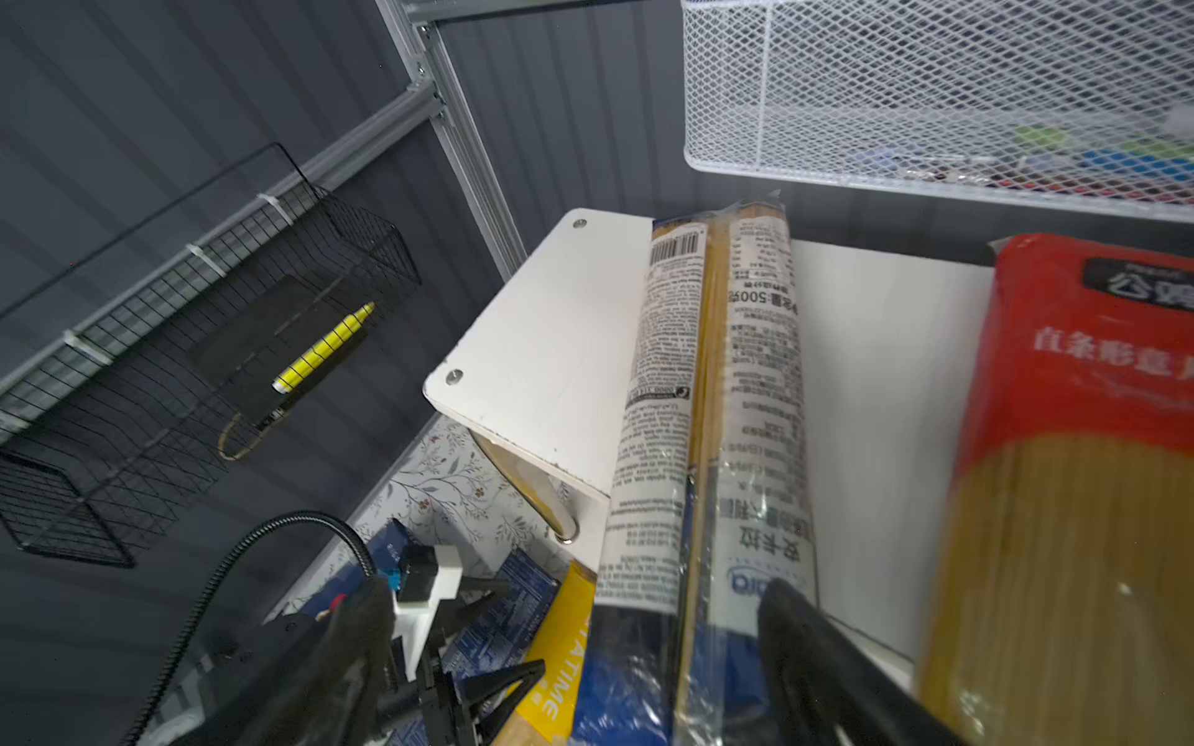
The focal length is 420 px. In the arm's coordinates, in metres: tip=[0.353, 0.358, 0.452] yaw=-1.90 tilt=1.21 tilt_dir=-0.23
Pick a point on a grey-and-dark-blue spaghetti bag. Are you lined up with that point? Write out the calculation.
Grey-and-dark-blue spaghetti bag: at (711, 420)
Spot straight below the gripper: (629, 661)
Error right in the image ≈ 0.043 m
Error up in the image ≈ 0.082 m
Image right, in the arm's axes = (cos(yaw), sin(yaw)) = (cos(-1.90), sin(-1.90)) = (-0.323, -0.946)
Image up, in the arm's axes = (-sin(yaw), cos(yaw)) = (0.946, -0.323)
Move = error right · image right + error up · image up = 0.043 · (-0.323, -0.946) + 0.082 · (0.946, -0.323) = (0.064, -0.067) m
Goal = tip + move = (0.353, 0.358) + (0.064, -0.067) = (0.417, 0.291) m
Distance to move = √(0.064² + (-0.067)²) = 0.093 m
Lined up (within 0.02 m)? 0.093 ≥ 0.02, so no
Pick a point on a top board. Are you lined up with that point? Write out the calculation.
Top board: at (549, 347)
Spot straight below the gripper: (629, 661)
Error right in the image ≈ -0.045 m
Error up in the image ≈ 0.166 m
Image right, in the arm's axes = (cos(yaw), sin(yaw)) = (cos(-1.90), sin(-1.90)) = (-0.323, -0.946)
Image up, in the arm's axes = (-sin(yaw), cos(yaw)) = (0.946, -0.323)
Move = error right · image right + error up · image up = -0.045 · (-0.323, -0.946) + 0.166 · (0.946, -0.323) = (0.172, -0.011) m
Goal = tip + move = (0.353, 0.358) + (0.172, -0.011) = (0.525, 0.347) m
Distance to move = √(0.172² + (-0.011)²) = 0.172 m
Lined up (within 0.02 m)? 0.172 ≥ 0.02, so no
